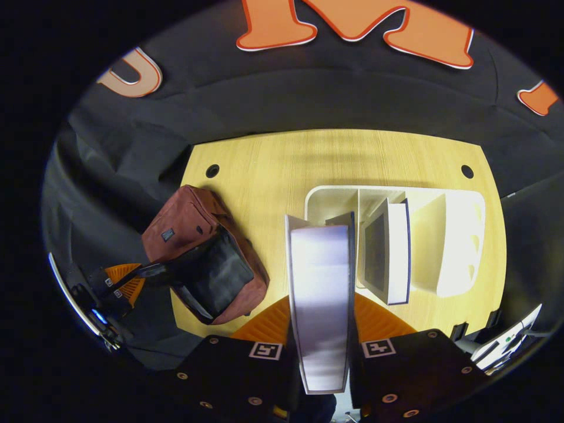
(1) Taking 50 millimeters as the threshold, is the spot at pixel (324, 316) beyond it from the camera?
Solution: yes
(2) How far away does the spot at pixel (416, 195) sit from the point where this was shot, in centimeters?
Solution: approximately 26.6 centimeters
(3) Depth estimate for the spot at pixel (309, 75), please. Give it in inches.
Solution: approximately 10.2 inches
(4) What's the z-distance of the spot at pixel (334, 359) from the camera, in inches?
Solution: approximately 3.4 inches
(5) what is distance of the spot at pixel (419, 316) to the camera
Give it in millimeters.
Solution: approximately 302 millimeters
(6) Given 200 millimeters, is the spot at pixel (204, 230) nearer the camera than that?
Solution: no
